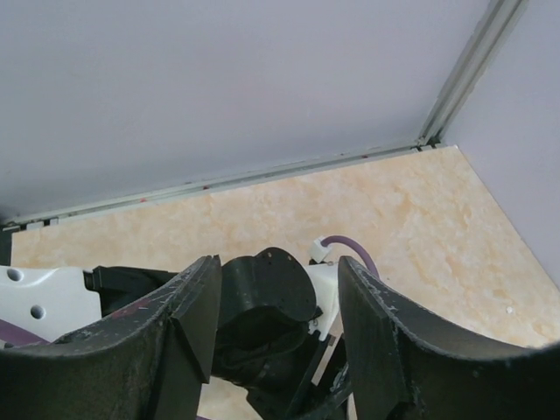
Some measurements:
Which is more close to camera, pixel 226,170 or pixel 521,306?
pixel 521,306
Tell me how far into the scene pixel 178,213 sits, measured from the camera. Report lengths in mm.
538
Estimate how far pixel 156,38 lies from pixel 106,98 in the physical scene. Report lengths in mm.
99
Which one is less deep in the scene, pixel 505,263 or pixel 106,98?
pixel 106,98
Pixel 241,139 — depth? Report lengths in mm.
575
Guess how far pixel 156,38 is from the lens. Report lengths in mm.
405
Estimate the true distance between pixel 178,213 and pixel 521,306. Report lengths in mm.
492
